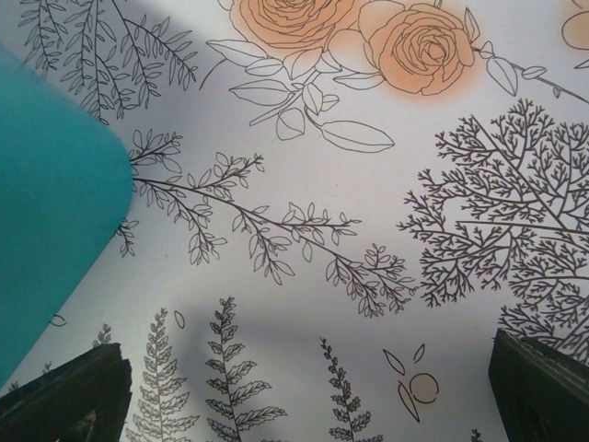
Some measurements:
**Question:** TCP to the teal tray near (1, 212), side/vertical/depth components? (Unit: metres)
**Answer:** left 0.064 m; up 0.040 m; back 0.002 m

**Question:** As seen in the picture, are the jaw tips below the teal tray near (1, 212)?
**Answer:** yes

